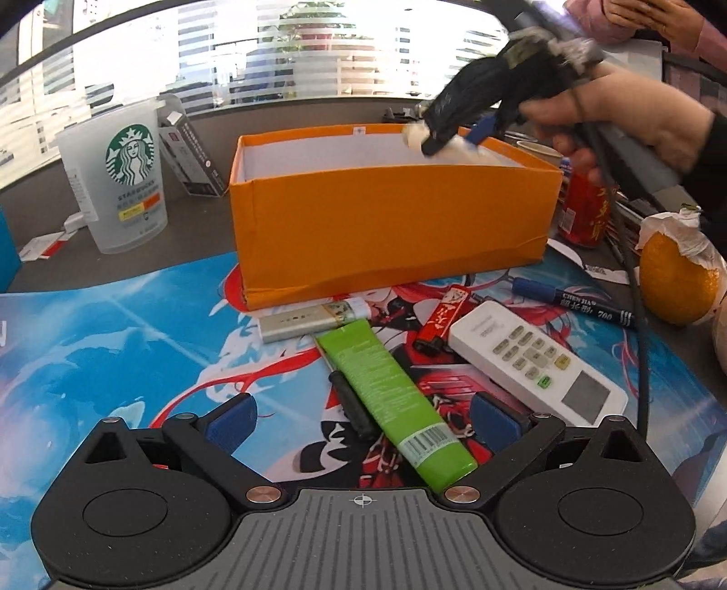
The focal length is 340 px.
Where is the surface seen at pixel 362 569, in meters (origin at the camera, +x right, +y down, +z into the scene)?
(0.000, 0.039, 0.041)

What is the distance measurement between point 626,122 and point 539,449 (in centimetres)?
20.4

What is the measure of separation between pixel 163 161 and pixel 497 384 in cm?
54.6

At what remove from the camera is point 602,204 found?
0.32 metres

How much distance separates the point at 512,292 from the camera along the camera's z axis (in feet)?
0.93

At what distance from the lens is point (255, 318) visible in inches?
10.05

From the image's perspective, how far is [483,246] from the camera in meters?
0.28

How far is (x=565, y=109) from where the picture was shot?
0.542 ft

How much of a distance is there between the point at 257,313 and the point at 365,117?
419 mm

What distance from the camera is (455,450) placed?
153 millimetres

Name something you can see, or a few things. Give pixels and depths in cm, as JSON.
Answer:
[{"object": "white remote", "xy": [536, 359], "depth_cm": 20.2}, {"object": "blue marker", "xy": [571, 302], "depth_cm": 26.4}, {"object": "black pen", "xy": [351, 404], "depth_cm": 18.8}, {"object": "green tube", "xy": [391, 390], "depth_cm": 19.0}, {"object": "red can", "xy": [583, 214], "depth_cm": 34.3}, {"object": "red lighter", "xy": [444, 326], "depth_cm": 23.6}]

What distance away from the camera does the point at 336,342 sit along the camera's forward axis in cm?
22.6

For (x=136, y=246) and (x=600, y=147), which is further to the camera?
(x=136, y=246)

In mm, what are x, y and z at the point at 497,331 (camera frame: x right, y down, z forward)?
(91, 13, 223)

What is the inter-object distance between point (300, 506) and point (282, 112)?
0.56 meters

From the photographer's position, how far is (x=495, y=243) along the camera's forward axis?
0.29 m

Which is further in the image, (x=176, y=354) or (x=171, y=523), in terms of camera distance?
(x=176, y=354)
